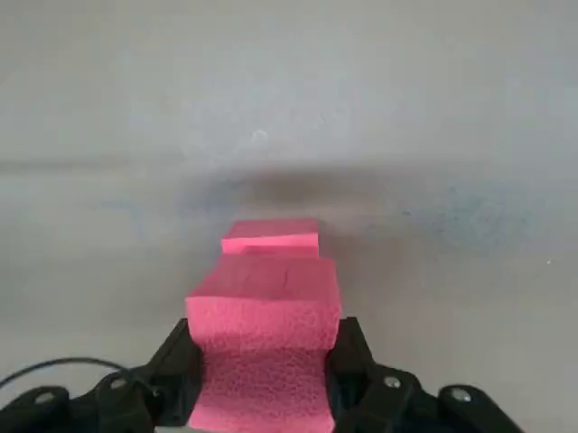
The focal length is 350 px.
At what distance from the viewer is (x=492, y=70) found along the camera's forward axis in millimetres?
258

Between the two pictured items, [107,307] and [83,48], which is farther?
[107,307]

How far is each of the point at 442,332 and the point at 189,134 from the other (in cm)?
26.6

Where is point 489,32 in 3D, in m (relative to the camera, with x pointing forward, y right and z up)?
(0.253, 0.145, 0.137)

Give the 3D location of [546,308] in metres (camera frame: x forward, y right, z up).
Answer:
(0.295, 0.218, -0.075)

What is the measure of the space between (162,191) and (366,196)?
0.526ft

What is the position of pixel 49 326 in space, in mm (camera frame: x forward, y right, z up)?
(295, -207, -90)

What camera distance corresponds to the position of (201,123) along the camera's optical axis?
0.26 metres

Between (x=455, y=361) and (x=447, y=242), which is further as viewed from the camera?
(x=455, y=361)

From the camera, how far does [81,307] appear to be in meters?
0.29

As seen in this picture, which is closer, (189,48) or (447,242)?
(189,48)

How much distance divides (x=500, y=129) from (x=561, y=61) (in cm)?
6.3

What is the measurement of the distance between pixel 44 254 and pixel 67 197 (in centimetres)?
5.3

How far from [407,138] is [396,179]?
0.03 meters

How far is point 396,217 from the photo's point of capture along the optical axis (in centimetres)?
27.9

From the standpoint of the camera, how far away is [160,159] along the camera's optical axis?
26.9cm

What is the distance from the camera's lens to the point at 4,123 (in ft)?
0.86

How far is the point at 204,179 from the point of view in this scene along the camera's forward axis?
0.893 feet

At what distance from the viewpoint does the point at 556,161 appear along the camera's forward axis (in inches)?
10.68

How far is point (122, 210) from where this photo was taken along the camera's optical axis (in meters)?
0.28

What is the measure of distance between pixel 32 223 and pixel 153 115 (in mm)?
133
